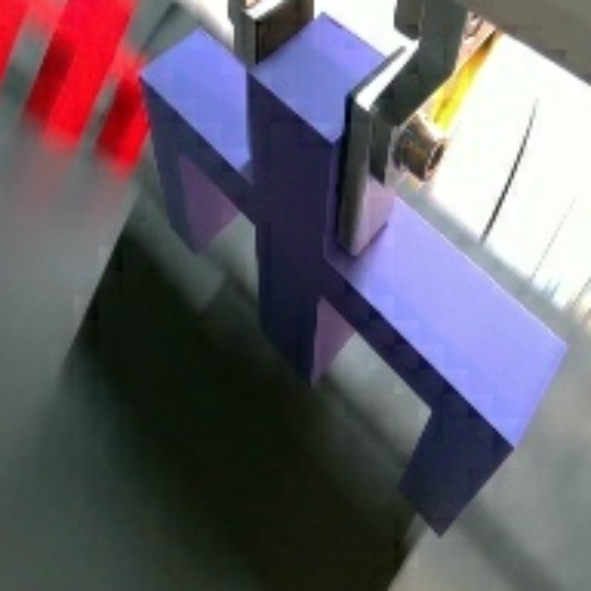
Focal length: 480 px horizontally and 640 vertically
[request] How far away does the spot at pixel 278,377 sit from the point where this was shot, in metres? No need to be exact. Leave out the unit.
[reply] 0.17
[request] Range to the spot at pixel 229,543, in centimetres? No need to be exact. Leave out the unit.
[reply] 15
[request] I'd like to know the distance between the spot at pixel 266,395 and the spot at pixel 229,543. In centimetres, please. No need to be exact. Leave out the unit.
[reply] 4
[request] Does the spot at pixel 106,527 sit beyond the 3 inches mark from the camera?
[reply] Yes.
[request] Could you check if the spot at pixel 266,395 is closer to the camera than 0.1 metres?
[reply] No.
